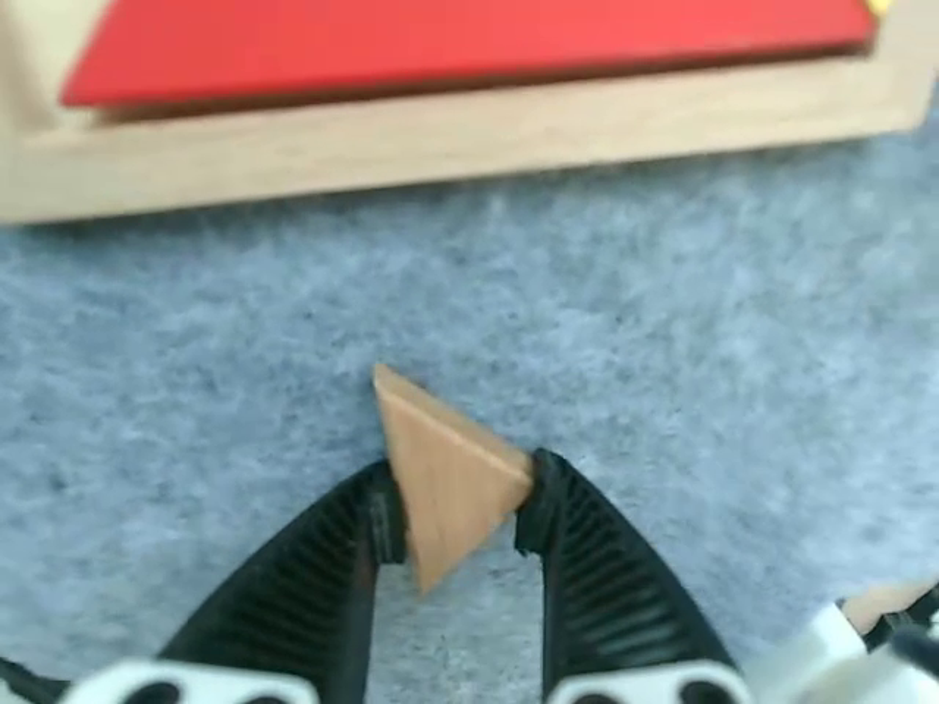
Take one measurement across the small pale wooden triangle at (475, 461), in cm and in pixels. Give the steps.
True size ≈ 2.2 cm
Edges: (395, 479), (521, 451)
Apparent size = sqrt((521 - 395)^2 + (479 - 451)^2) = 129 px
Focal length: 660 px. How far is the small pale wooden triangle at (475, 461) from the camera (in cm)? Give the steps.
Depth = focal length * true size / apparent size = 660 * 2.2 / 129 = 11.3 cm
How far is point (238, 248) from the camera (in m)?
0.091
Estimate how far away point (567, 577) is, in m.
0.094
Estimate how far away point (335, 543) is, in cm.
9.8
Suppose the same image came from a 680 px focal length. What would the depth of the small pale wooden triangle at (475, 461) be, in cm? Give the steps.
Depth = focal length * true size / apparent size = 680 * 2.2 / 129 = 11.6 cm
